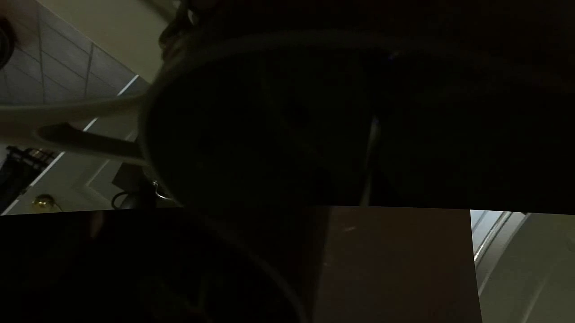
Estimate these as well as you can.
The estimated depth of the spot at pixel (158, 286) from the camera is 84 millimetres.
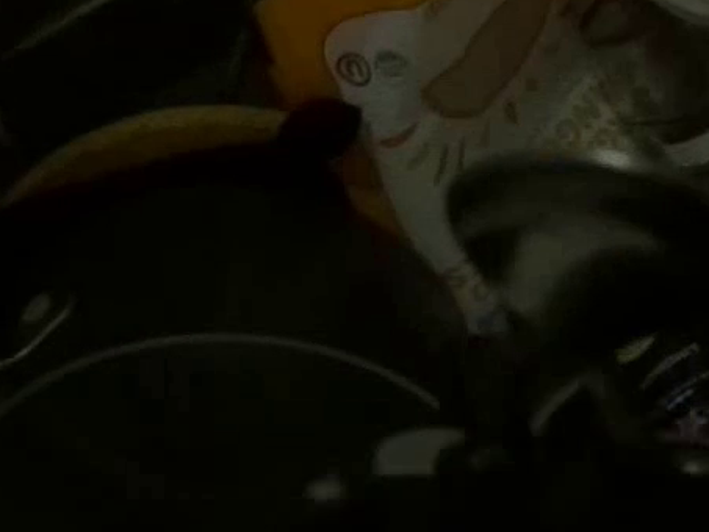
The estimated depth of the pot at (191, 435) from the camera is 319 millimetres.
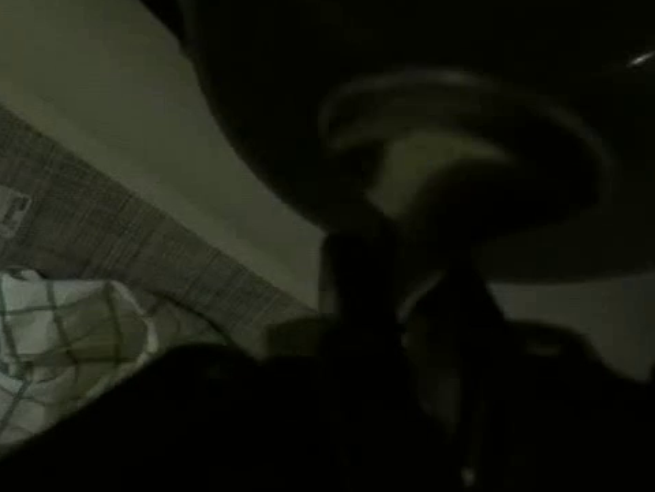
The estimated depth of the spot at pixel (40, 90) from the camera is 379 millimetres.
